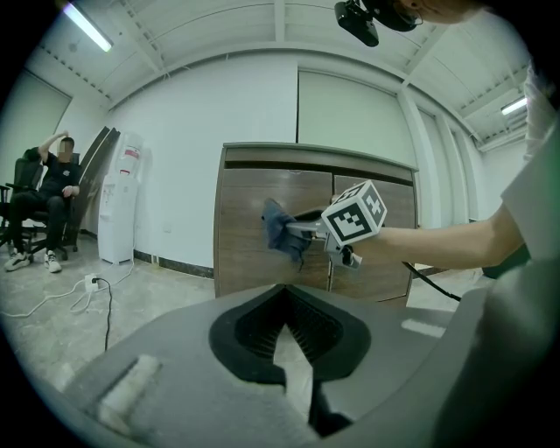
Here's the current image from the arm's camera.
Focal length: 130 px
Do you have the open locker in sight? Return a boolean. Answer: false
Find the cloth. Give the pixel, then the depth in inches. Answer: column 282, row 231, 12.0 inches
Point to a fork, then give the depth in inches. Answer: I don't see any fork in this image.
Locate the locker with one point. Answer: column 253, row 219
